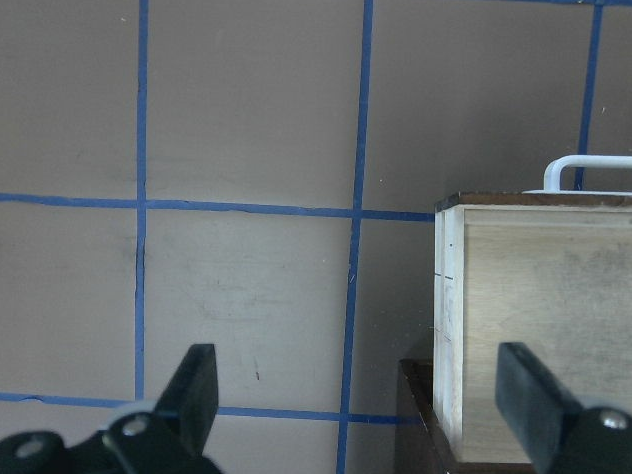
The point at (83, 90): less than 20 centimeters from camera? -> no
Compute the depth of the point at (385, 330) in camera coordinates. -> It's about 52.5 centimeters away.
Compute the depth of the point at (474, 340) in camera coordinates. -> I'd say 39.5 centimeters.
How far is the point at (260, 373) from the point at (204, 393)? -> I'd say 41.9 centimeters.
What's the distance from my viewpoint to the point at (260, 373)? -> Somewhere near 53.4 centimeters.
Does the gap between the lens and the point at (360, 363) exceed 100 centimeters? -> no
